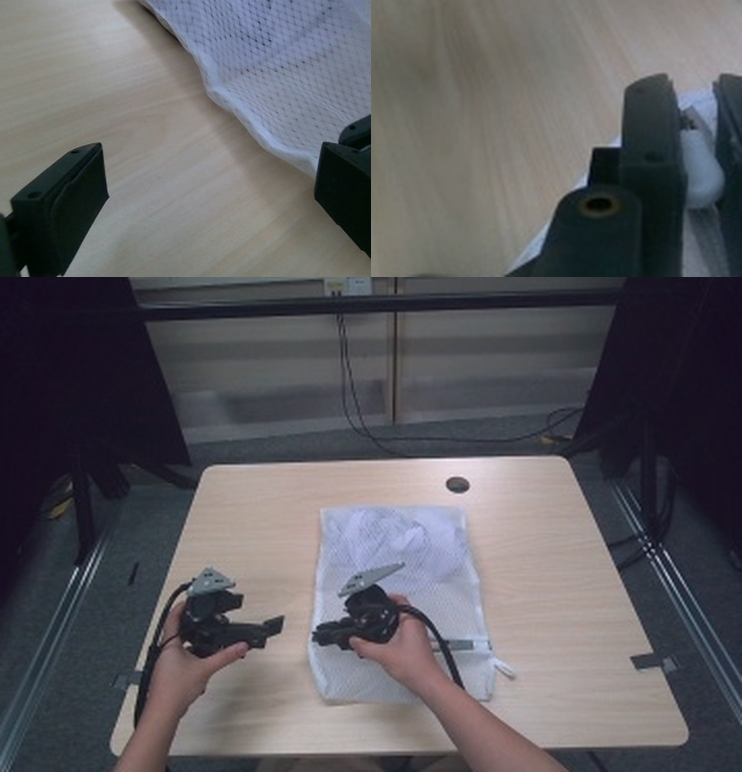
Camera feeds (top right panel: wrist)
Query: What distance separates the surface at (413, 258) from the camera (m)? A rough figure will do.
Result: Roughly 0.19 m from the viewpoint.
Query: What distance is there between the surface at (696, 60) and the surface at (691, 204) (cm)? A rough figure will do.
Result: The distance is about 10 cm.
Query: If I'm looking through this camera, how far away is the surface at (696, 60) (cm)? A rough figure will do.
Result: Approximately 18 cm.
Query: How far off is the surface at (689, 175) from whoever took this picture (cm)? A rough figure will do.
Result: The surface at (689, 175) sits about 9 cm away.
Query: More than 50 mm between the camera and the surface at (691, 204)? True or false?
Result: True.
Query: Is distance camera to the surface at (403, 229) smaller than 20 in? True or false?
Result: True.
